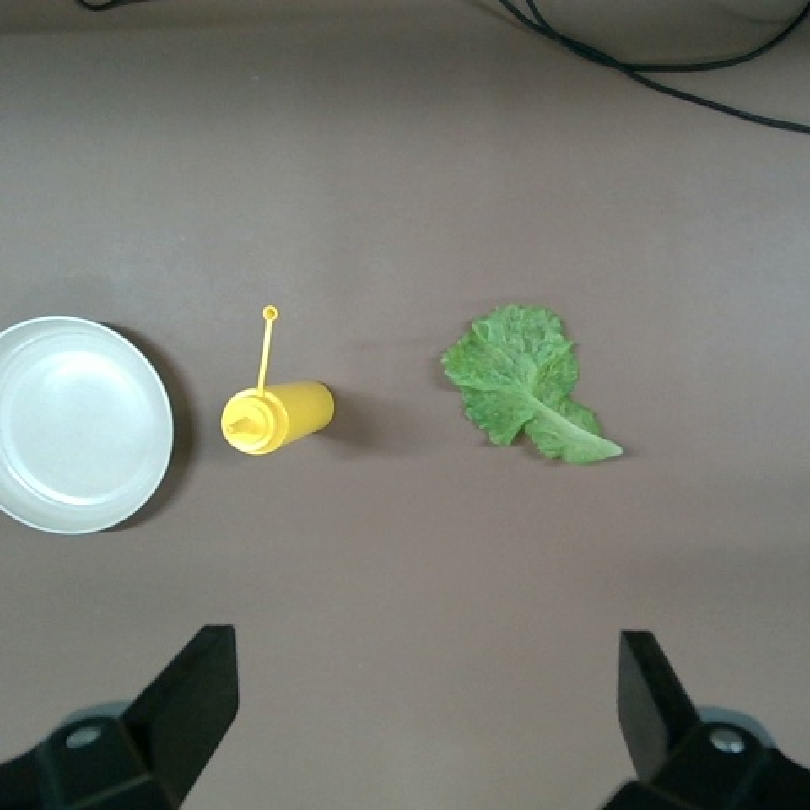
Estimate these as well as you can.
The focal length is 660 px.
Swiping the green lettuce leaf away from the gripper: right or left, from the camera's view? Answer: Right.
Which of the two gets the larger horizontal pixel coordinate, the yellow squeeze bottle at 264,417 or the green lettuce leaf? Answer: The green lettuce leaf.
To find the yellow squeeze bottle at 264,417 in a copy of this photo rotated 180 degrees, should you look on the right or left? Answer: Right.
